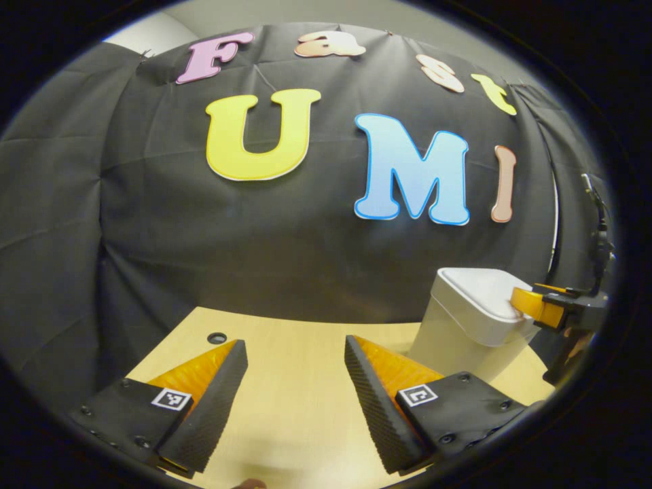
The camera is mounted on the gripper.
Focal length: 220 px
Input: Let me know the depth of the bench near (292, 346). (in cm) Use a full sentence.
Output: In camera coordinates, the bench near (292, 346) has a depth of 52.4 centimeters.
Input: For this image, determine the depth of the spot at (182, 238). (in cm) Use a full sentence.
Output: The camera is separated from the spot at (182, 238) by 55.8 centimeters.
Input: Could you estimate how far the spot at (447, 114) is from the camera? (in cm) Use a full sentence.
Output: The distance from the camera to the spot at (447, 114) is 55.2 centimeters.
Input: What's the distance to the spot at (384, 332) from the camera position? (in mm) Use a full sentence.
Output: Seen from the camera, the spot at (384, 332) lies at a depth of 625 millimeters.
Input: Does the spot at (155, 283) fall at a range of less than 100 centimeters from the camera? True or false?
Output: True
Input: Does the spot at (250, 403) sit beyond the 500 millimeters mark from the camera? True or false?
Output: False
